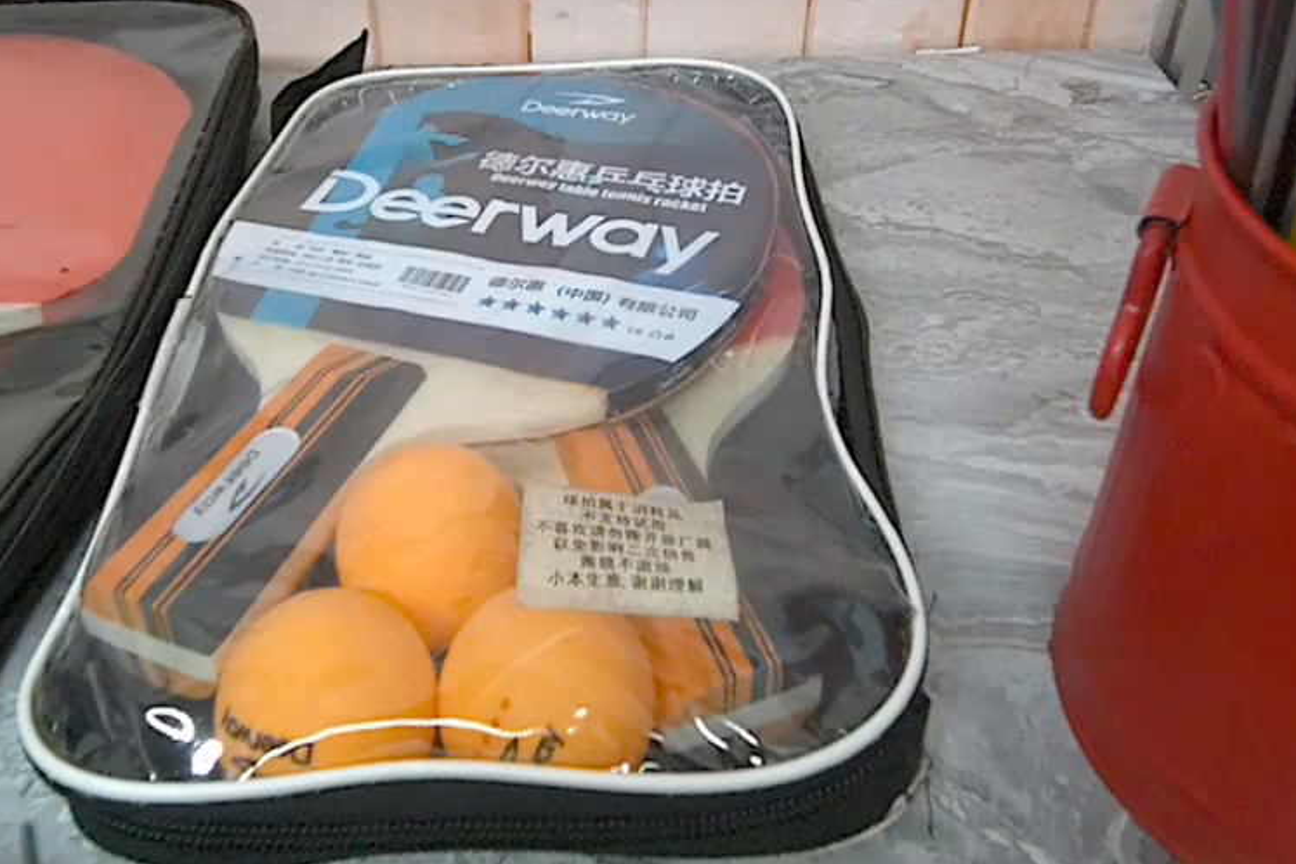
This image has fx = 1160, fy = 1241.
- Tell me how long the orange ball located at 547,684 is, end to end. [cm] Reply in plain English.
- Looks like 3.9 cm.
